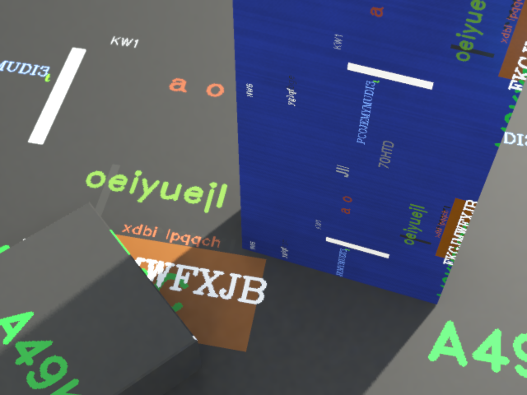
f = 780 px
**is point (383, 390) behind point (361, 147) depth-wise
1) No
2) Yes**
2

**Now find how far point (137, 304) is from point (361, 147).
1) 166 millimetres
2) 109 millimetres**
2

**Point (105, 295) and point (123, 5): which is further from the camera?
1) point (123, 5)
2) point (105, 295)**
1

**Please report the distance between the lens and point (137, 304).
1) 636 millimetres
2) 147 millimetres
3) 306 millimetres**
3

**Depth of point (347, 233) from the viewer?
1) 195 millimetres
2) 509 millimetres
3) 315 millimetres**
3

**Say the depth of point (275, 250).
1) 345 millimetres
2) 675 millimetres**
1

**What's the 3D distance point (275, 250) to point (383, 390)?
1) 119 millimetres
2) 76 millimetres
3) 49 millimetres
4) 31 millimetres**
2

